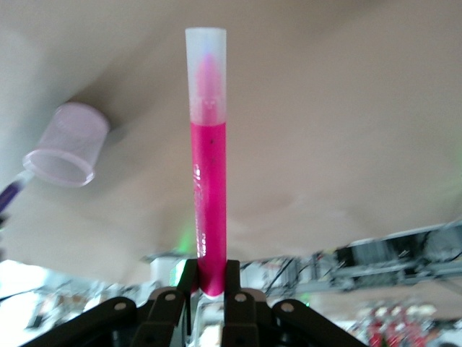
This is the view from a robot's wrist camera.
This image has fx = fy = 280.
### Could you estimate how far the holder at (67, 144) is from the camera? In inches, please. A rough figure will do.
Looks like 16 in.

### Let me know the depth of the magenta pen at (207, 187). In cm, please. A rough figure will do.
It's about 12 cm away.

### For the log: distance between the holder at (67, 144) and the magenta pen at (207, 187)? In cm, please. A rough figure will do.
36 cm or so.

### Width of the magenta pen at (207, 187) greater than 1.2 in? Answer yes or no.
no

